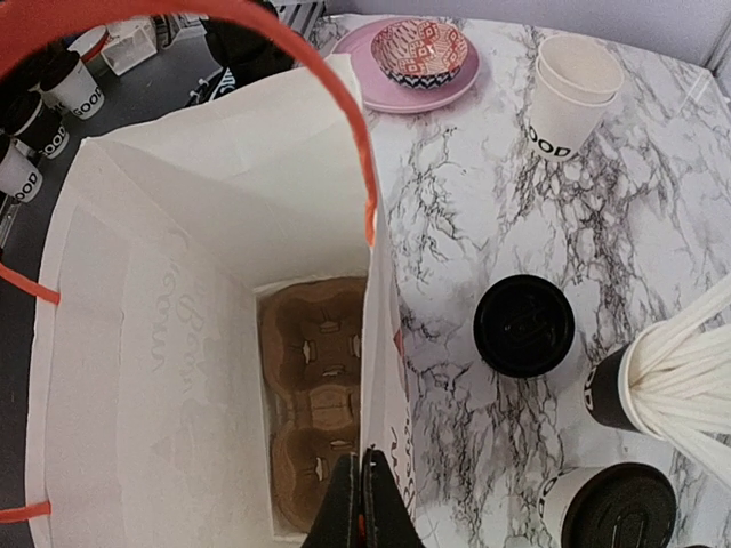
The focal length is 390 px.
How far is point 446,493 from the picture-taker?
0.993 feet

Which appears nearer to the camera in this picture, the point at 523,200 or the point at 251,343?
the point at 251,343

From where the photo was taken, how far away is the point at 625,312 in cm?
33.3

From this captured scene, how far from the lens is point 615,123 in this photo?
16.26 inches

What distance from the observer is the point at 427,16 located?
55.0cm

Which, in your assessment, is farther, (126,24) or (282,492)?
(126,24)

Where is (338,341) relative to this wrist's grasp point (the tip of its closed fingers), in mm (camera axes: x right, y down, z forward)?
(-16, 8, 239)

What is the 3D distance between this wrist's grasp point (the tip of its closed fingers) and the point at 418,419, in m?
0.255

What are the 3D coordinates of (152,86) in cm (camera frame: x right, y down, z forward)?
(-34.7, -31.5, 56.0)

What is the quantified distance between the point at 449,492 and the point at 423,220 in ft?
0.866

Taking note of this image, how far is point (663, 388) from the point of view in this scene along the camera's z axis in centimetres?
22.6

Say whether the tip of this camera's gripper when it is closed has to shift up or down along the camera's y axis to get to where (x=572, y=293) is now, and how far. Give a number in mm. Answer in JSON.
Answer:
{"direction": "up", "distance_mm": 29}

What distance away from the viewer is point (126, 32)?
0.541m

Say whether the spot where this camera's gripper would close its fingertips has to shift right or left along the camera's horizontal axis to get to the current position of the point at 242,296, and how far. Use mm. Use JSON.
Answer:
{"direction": "left", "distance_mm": 97}

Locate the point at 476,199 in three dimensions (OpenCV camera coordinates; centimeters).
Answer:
(12.7, -7.6, 39.9)

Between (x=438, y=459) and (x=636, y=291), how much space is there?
26.4 centimetres

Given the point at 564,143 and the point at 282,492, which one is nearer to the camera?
the point at 282,492

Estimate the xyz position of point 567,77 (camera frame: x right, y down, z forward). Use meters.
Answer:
(0.224, -0.206, 0.343)

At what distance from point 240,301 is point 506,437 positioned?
0.261m

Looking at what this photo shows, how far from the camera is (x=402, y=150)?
434 mm

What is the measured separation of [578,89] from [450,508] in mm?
387

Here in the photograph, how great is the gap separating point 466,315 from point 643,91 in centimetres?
44.4

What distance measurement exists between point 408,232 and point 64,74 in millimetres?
611

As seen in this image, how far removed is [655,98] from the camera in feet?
1.382

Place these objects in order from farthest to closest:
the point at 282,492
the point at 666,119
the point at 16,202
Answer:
the point at 16,202 > the point at 666,119 > the point at 282,492

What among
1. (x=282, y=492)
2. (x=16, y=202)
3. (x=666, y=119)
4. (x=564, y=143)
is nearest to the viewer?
(x=282, y=492)

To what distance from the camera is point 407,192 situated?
41.3 centimetres
